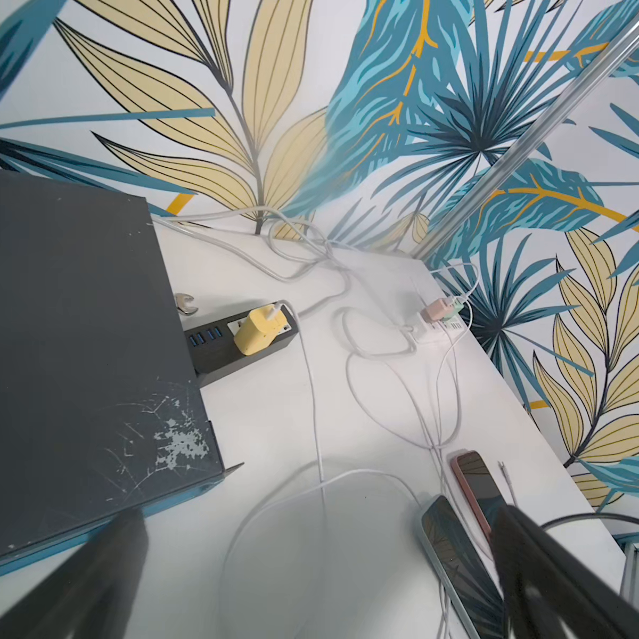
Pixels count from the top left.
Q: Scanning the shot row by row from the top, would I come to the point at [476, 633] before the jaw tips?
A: No.
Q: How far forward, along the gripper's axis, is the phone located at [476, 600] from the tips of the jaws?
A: About 0.156m along the axis.
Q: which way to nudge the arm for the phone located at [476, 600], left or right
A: Right, as far as I can tell.
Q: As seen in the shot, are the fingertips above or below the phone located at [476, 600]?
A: The fingertips appear above the phone located at [476, 600] in the shot.
